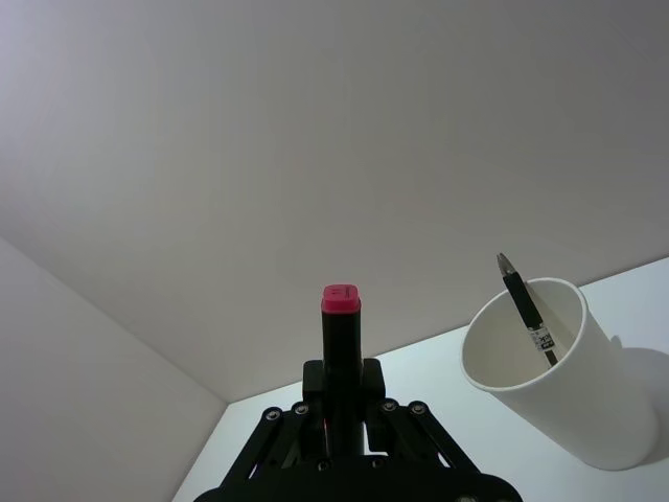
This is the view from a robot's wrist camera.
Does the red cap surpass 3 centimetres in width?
no
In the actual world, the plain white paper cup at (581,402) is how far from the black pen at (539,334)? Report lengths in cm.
5.5 centimetres
